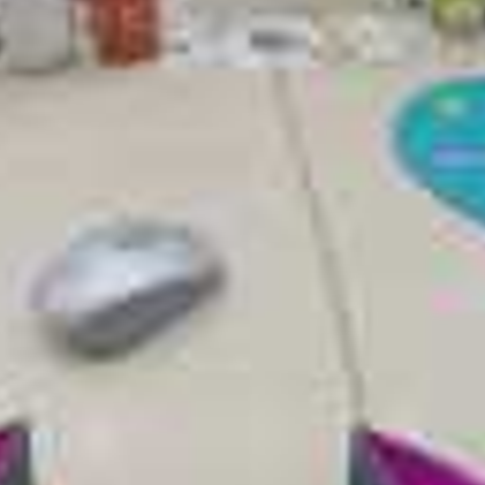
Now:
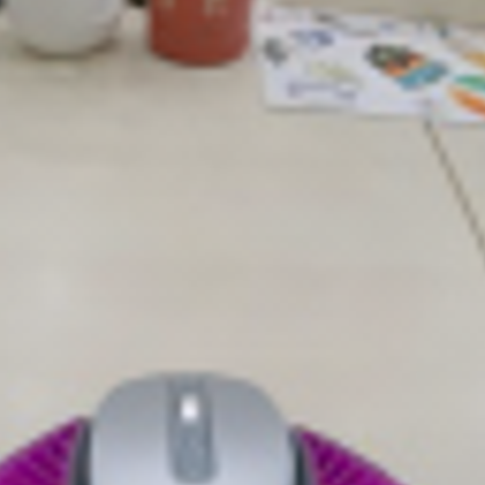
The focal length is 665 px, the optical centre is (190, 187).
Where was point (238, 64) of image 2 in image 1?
[157, 58]
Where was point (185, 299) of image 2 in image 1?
[100, 175]
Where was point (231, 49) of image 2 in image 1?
[149, 49]
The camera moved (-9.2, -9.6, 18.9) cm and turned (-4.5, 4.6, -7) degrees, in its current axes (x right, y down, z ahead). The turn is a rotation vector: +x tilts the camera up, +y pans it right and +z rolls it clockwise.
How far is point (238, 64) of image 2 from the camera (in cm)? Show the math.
In image 1: (157, 58)
Lens distortion: small
Without the rotation = (157, 58) rotated by (4.5, -4.6, 7) degrees = (122, -5)
Parallax in x = 122 − 238 = -116 px
Pixels from centre = 122 − 190 = -68 px
Depth = (focal length × move right − pixels from centre × move ahead) / parallax = (665 × (-9.2) − (-68) × 18.9) / (-116) = (-6118 − (-1285.2)) / (-116) = -4832.8 / (-116) = 41.7 cm
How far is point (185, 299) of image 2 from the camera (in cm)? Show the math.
In image 1: (100, 175)
Lens distortion: small
Without the rotation = (100, 175) rotated by (4.5, -4.6, 7) degrees = (50, 108)
Parallax in y = 108 − 299 = -191 px
Pixels from centre = 108 − 187 = -79 px
Depth = (focal length × move down − pixels from centre × move ahead) / parallax = (665 × (-9.6) − (-79) × 18.9) / (-191) = (-6384 − (-1493.1)) / (-191) = -4890.9 / (-191) = 25.6 cm
